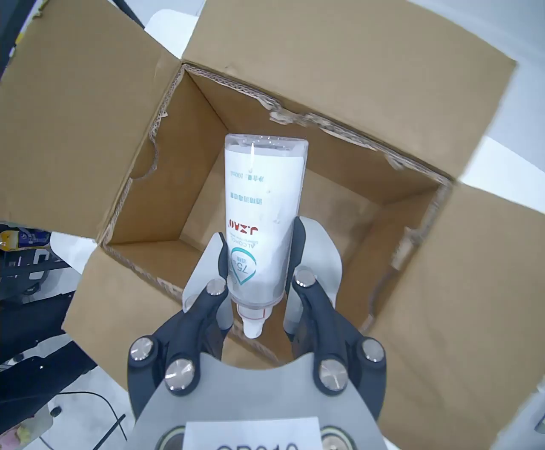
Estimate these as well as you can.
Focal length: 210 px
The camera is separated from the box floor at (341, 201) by 337 mm.
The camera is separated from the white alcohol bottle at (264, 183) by 89 mm.
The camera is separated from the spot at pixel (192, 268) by 301 mm.
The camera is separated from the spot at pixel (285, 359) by 215 mm.
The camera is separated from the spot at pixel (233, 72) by 209 mm.
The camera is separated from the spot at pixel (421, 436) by 146 mm.
